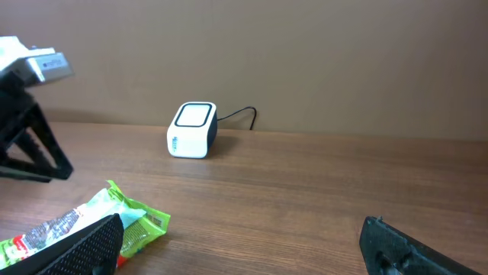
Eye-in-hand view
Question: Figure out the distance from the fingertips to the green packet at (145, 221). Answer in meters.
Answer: Close to 0.238 meters.

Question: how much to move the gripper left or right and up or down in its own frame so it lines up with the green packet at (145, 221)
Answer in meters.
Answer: It's 0.116 meters left and 0.142 meters down in the gripper's frame.

